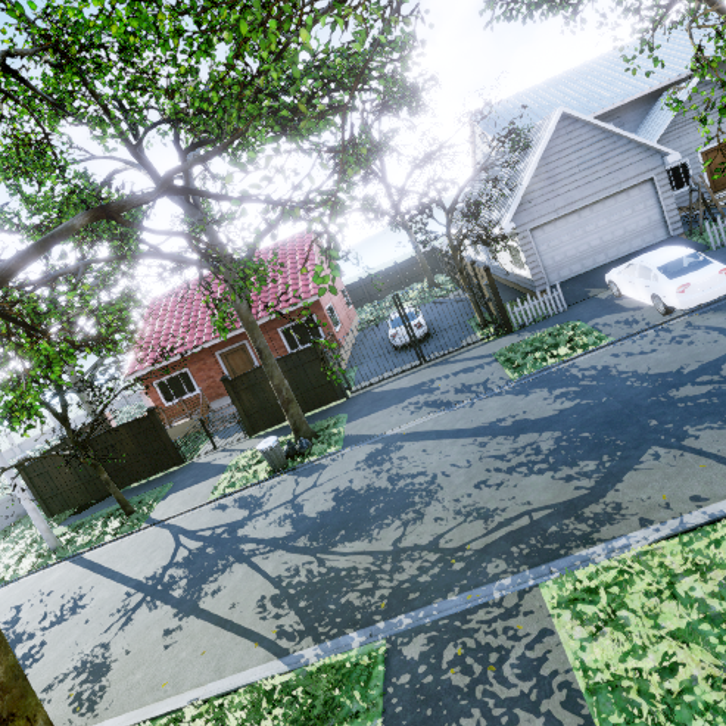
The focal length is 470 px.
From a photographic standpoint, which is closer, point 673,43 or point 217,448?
point 217,448

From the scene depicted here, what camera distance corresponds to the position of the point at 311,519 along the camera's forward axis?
1117cm

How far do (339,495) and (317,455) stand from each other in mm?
3112

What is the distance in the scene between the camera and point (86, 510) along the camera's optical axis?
1964 centimetres

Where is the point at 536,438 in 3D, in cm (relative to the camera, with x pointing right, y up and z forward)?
(374, -158, 1005)

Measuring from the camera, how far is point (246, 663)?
7929 mm

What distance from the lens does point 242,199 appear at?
8102 mm

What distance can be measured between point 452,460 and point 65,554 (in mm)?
13352

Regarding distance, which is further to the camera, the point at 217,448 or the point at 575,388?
the point at 217,448

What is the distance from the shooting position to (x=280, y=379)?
15351mm

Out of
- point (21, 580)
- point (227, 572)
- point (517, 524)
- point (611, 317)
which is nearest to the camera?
point (517, 524)

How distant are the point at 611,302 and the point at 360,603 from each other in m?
12.7

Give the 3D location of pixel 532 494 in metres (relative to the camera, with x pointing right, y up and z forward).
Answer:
(3.05, -2.32, 8.47)

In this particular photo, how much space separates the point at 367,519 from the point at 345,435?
5.04 meters

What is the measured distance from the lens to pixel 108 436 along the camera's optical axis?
1918 cm

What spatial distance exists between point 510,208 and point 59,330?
50.0ft

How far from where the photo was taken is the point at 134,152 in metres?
14.4

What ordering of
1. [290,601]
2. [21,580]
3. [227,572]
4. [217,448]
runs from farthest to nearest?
[217,448]
[21,580]
[227,572]
[290,601]

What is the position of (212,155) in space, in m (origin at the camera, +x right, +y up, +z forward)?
(-2.39, 3.34, 7.46)

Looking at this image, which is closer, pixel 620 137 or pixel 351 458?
pixel 351 458

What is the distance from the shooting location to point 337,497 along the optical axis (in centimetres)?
1159

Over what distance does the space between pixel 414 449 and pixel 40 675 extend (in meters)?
8.90

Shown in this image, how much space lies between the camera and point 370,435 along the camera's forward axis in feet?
46.8
